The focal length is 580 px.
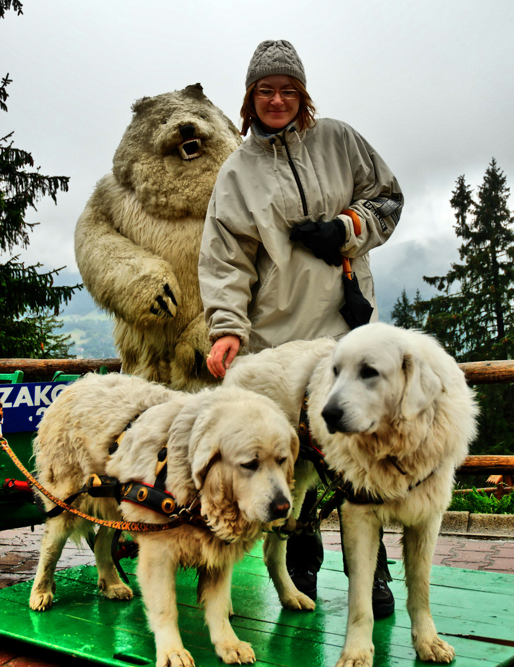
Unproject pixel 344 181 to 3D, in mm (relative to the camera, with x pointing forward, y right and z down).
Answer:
(2908, 441, -765)

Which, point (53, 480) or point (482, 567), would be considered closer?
point (53, 480)

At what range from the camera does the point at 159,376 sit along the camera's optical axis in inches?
155

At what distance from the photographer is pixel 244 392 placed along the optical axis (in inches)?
88.4

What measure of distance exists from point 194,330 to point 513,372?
2.78 meters

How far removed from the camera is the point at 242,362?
2658 millimetres

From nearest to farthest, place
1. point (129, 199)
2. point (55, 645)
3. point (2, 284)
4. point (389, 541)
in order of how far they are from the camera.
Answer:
point (55, 645) < point (129, 199) < point (389, 541) < point (2, 284)

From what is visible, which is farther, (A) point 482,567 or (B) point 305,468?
(A) point 482,567

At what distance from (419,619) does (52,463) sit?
5.94ft

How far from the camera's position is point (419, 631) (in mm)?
2248

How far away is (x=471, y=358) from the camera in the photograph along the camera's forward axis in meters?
22.2

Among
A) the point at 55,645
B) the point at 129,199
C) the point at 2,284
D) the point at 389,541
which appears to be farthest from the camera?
the point at 2,284

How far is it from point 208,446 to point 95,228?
260 centimetres

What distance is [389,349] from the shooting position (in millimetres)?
1969

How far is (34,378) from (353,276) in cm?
881

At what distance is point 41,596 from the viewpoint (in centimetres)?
292

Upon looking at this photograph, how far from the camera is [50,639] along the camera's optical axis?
2490 mm

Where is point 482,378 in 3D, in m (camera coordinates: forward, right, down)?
(4.95, 1.93, 0.39)

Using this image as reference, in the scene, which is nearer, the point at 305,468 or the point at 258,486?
the point at 258,486

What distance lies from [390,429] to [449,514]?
14.1ft

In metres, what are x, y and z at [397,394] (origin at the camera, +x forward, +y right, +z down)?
(1.97, 0.48, 0.21)

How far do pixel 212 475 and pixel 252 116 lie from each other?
1.84m

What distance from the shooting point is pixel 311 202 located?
2773 mm
